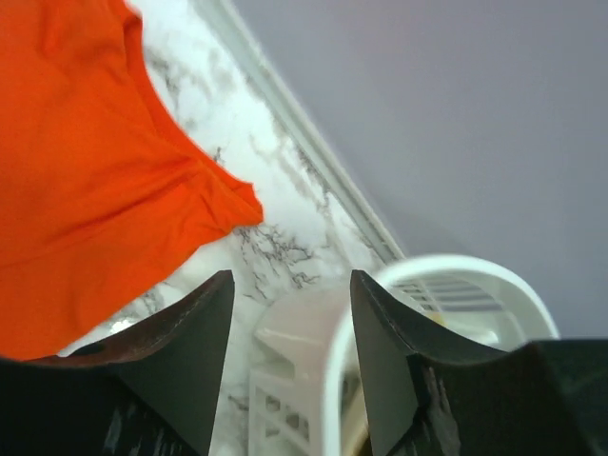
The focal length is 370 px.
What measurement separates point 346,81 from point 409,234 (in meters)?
0.208

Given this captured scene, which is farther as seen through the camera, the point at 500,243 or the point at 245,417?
the point at 500,243

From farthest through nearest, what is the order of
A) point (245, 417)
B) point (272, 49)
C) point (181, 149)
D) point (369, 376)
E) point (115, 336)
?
point (272, 49)
point (245, 417)
point (181, 149)
point (369, 376)
point (115, 336)

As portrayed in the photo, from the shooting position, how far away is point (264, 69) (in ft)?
1.306

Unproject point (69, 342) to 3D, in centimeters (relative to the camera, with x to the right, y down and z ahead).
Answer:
(-17.1, 8.3, 27.0)

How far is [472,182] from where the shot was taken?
0.370m

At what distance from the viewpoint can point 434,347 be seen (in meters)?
0.074

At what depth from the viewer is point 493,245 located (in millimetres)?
410

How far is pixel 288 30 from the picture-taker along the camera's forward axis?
0.369 m

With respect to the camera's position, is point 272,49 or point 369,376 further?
point 272,49

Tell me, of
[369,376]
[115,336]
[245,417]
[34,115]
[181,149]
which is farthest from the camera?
[245,417]

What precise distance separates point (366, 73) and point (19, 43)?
0.277 meters

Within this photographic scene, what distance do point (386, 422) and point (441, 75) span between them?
0.986 feet

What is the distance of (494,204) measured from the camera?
0.373 metres

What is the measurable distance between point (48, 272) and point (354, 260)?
0.983ft

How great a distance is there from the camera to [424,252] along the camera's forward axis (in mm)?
484

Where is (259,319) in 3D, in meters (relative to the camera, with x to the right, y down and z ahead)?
(-0.044, 0.089, 0.364)

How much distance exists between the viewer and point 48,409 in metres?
0.049

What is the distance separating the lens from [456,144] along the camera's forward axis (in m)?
0.350

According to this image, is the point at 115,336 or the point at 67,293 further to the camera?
the point at 67,293

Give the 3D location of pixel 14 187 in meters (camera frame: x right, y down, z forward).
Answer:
(-0.198, -0.028, 0.254)

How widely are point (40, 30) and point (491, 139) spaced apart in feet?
1.205

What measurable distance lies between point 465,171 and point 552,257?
0.418 feet
